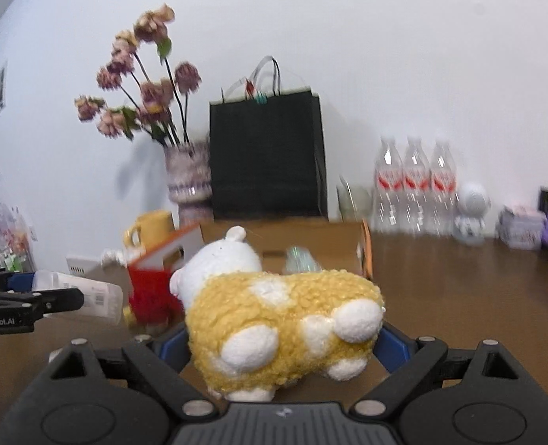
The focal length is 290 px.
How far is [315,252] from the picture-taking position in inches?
21.45

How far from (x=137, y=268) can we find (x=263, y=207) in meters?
0.34

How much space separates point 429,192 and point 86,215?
47.97 inches

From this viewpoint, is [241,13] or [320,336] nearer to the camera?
[320,336]

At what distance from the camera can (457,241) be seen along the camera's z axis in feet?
1.85

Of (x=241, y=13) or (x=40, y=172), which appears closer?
(x=241, y=13)

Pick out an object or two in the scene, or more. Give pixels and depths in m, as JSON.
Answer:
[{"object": "yellow-and-white plush animal", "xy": [284, 311], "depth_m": 0.115}, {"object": "tub", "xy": [104, 302], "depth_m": 0.239}]

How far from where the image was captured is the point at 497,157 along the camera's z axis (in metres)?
0.55

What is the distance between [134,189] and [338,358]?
0.97 meters

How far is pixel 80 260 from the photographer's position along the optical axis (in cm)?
114.2

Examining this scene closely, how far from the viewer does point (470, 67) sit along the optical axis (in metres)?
0.51

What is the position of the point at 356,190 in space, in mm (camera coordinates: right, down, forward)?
(197, -78, 679)

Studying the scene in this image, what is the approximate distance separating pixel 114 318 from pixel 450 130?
2.387 feet

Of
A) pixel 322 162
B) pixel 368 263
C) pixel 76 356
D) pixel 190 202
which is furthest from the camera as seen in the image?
pixel 190 202

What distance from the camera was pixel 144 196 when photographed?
91.4 cm

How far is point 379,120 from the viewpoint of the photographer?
0.63 m

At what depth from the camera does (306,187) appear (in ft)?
1.99

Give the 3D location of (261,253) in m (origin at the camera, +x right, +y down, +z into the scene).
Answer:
(-0.025, 0.060, 0.574)
